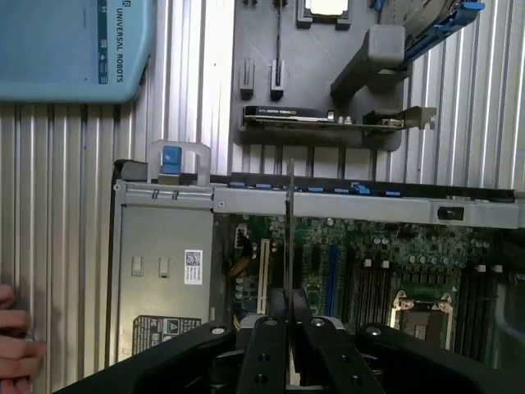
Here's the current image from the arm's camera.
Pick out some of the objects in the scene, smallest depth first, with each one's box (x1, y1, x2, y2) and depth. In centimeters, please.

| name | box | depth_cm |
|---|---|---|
| light blue teach pendant | [0, 0, 155, 103] | 35.5 |
| open computer chassis | [109, 172, 525, 364] | 38.7 |
| green motherboard | [231, 216, 502, 361] | 38.8 |

